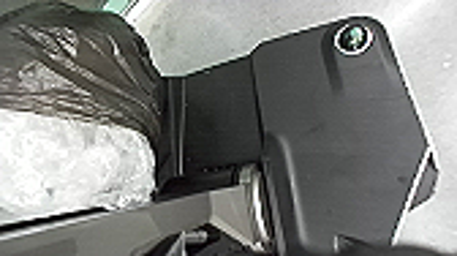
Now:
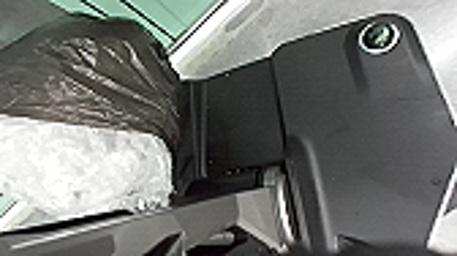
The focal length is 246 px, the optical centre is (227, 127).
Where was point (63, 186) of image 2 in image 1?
[36, 182]
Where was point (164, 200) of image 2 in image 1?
[145, 197]
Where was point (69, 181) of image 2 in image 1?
[43, 176]
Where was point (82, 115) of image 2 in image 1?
[60, 107]
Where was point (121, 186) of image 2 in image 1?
[99, 183]
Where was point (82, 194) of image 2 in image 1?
[56, 191]
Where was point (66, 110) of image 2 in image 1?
[42, 101]
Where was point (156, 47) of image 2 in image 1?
[137, 42]
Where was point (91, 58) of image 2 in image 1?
[71, 49]
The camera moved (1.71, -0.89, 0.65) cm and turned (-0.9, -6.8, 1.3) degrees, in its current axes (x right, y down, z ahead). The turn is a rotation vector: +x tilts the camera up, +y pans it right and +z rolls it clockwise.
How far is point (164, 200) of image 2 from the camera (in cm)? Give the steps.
Match in image 1: (145, 197)
Lens distortion: small
With the camera's turn undone = (145, 197) rotated by (0.9, 6.8, -1.3) degrees = (178, 192)
Disparity in x = 178 − 164 = 14 px
Pixels from centre = 178 − 227 = -49 px
Depth = (focal length × move right − pixels from centre × move ahead) ÷ disparity = (246 × 1.71 − (-49) × 0.65) ÷ 14 = (420.66 − (-31.85)) ÷ 14 = 452.51 ÷ 14 = 32.3 cm
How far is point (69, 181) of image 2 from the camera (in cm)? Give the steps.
Match in image 1: (43, 176)
Lens distortion: small
With the camera's turn undone = (43, 176) rotated by (0.9, 6.8, -1.3) degrees = (86, 172)
Disparity in x = 86 − 69 = 17 px
Pixels from centre = 86 − 227 = -141 px
Depth = (focal length × move right − pixels from centre × move ahead) ÷ disparity = (246 × 1.71 − (-141) × 0.65) ÷ 17 = (420.66 − (-91.65)) ÷ 17 = 512.31 ÷ 17 = 30.1 cm
